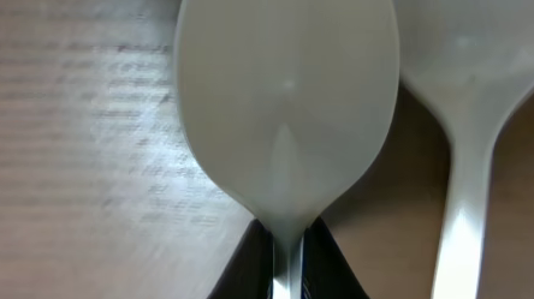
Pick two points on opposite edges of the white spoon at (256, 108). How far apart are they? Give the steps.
True size ≈ 4.4 cm
Endpoints: (179, 108), (393, 108)
Size in pixels = 393 - 179 = 214 px
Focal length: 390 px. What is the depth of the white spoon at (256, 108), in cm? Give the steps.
Depth = focal length × true size / size in pixels = 390 × 4.4 / 214 = 8.0 cm
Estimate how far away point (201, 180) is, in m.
0.09
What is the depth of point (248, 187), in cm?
8.7
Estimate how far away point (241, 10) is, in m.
0.07
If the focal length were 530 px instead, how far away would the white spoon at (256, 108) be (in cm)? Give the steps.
Depth = focal length × true size / size in pixels = 530 × 4.4 / 214 = 10.9 cm
